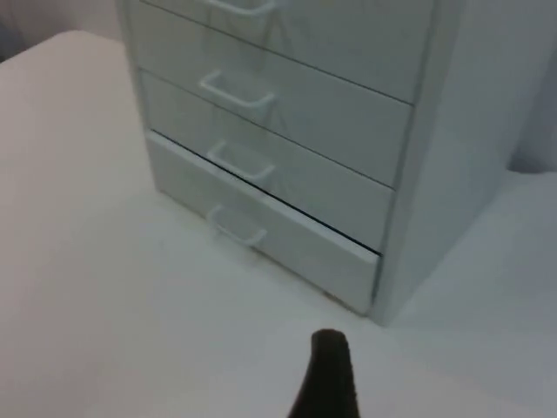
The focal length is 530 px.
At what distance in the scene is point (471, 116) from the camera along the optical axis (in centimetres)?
41.7

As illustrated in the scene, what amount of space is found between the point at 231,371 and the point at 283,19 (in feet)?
1.012

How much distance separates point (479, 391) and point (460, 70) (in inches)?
11.24

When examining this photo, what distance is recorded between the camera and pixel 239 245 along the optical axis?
61.1 centimetres

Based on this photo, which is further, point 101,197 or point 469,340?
point 101,197

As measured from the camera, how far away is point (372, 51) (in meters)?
0.357

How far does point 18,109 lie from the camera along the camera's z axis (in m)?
0.831

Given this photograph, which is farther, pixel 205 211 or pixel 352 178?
pixel 205 211

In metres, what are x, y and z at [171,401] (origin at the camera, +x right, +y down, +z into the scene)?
(-0.094, 0.157, 0.474)

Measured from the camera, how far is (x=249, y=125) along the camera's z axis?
19.09 inches

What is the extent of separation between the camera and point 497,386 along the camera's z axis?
1.575ft

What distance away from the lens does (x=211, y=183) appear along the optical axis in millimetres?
568

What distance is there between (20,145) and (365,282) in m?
0.546

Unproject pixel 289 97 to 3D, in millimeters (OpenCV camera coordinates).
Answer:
(10, -103, 432)

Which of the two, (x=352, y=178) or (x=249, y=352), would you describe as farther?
(x=249, y=352)

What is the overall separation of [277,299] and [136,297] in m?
0.148

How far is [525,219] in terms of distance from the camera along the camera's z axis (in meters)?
0.635

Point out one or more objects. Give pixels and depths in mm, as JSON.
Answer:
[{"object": "bottom drawer", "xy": [287, 239], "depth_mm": 533}]
